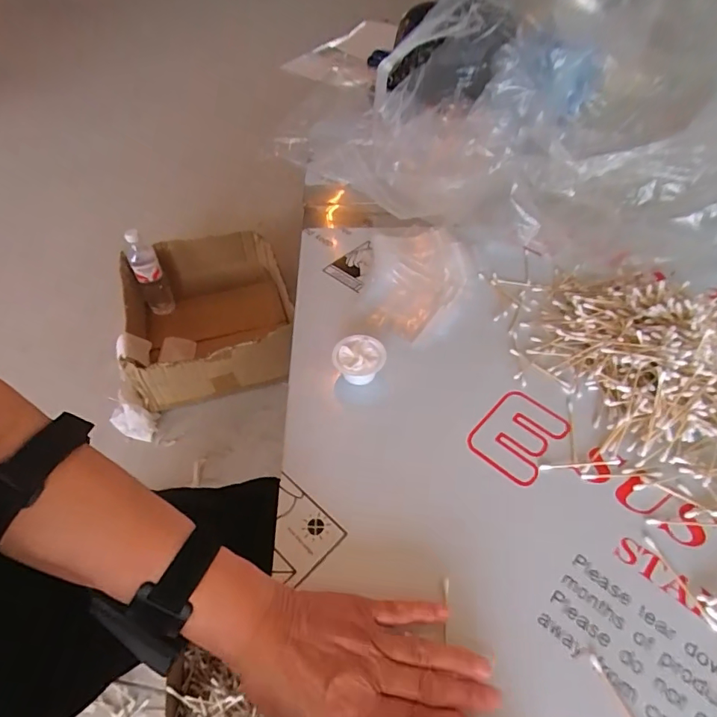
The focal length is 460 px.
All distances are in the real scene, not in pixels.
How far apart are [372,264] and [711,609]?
46.3 cm

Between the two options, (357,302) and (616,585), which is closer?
(616,585)

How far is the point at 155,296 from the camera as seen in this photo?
45.08 inches

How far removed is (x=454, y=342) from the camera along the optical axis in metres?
0.510

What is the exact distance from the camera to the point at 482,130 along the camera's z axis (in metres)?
0.686

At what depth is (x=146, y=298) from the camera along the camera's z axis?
1143 mm

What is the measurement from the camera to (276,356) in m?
1.004

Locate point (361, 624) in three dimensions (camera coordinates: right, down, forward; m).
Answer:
(0.002, 0.180, 0.312)

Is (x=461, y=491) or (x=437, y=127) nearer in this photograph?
(x=461, y=491)

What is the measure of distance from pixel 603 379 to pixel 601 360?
21 mm

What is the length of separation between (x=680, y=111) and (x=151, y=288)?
112.8 centimetres

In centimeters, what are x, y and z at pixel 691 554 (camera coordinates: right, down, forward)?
(26.9, 15.8, 37.0)

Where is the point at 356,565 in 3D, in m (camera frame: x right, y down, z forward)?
(-0.002, 0.167, 0.370)

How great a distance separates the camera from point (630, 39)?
0.704 metres

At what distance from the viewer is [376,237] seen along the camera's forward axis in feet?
2.012

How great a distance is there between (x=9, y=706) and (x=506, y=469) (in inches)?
16.51

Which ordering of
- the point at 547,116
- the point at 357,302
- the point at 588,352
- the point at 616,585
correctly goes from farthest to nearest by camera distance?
the point at 547,116
the point at 357,302
the point at 588,352
the point at 616,585

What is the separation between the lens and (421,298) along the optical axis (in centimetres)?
54.7

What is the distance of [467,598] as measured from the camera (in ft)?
1.160

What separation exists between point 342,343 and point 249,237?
83.0 cm

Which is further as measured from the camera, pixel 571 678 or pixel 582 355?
pixel 582 355

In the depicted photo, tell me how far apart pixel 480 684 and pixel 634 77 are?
895mm

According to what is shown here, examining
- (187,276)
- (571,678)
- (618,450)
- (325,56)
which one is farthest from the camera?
(187,276)
